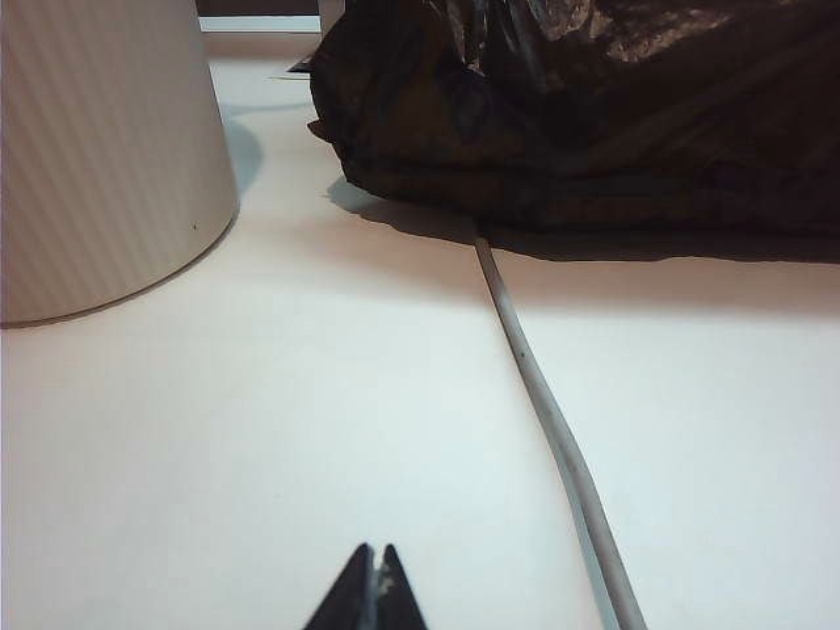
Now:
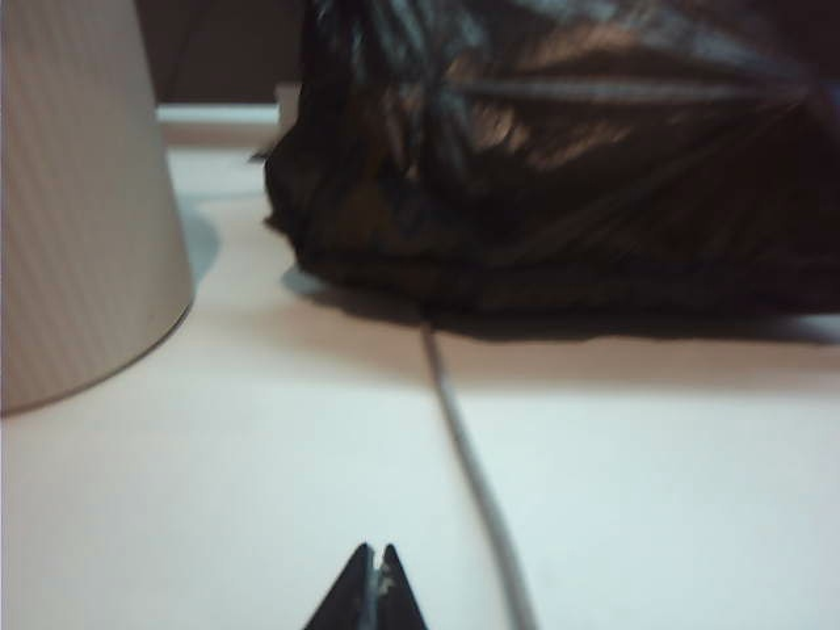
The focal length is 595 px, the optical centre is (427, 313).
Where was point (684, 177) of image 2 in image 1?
[790, 71]
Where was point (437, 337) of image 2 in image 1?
[494, 254]
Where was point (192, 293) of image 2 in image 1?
[235, 206]
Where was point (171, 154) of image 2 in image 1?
[213, 65]
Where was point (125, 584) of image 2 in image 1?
[175, 492]
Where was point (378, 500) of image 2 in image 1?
[433, 419]
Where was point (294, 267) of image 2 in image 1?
[341, 181]
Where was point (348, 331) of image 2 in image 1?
[398, 247]
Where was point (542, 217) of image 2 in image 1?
[621, 117]
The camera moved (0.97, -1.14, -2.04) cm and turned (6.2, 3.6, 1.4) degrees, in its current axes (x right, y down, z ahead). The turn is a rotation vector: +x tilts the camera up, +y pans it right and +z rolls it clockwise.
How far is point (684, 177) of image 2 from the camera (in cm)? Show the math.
Match in image 1: (790, 71)
Lens distortion: small
With the camera's turn undone = (790, 71) rotated by (-6.2, -3.6, -1.4) degrees = (724, 142)
Disparity in x = 724 - 684 = 40 px
Pixels from centre = 724 - 427 = 297 px
Depth = (focal length · move right - pixels from centre · move ahead) / disparity = (595 · 0.97 - 297 · (-2.04)) / 40 = (577.15 - (-605.88)) / 40 = 1183.03 / 40 = 29.6 cm
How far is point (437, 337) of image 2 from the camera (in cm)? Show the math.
Match in image 1: (494, 254)
Lens distortion: small
With the camera's turn undone = (494, 254) rotated by (-6.2, -3.6, -1.4) degrees = (455, 318)
Disparity in y = 318 - 337 = -19 px
Pixels from centre = 318 - 313 = 5 px
Depth = (focal length · move down - pixels from centre · move ahead) / disparity = (595 · (-1.14) - 5 · (-2.04)) / (-19) = (-678.3 - (-10.2)) / (-19) = -668.1 / (-19) = 35.2 cm
